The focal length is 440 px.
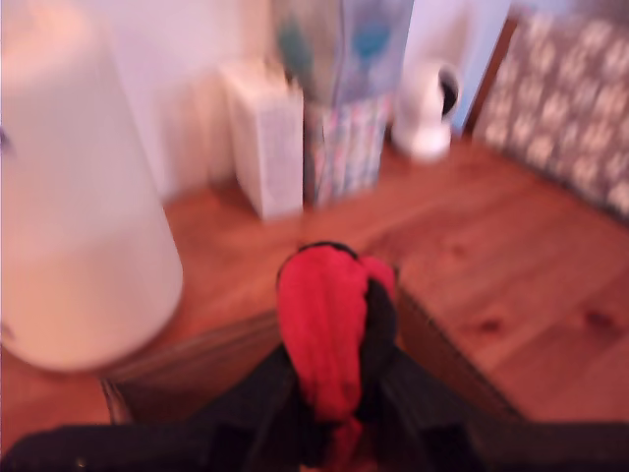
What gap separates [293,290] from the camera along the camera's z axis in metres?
0.097

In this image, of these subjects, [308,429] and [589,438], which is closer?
[589,438]

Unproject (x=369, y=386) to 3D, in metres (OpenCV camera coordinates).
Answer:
(0.011, 0.030, 0.091)

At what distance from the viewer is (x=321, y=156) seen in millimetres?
399

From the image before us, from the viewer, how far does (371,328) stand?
0.318ft

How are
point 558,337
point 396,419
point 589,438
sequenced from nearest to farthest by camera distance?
1. point 589,438
2. point 396,419
3. point 558,337

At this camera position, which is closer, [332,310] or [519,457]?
[519,457]

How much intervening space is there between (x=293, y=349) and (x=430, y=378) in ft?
0.097

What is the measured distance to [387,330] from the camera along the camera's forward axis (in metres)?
0.098

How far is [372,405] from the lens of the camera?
9.2cm

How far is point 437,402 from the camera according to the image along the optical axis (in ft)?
0.273

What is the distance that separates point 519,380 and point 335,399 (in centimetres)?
30.6

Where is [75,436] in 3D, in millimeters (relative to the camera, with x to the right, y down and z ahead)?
(-30, 24, 55)

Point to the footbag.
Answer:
[332, 330]

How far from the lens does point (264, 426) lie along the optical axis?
7.6 cm

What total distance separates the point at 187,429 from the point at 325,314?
0.042 meters

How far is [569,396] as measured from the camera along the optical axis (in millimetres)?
336

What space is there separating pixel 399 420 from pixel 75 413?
1.003 feet
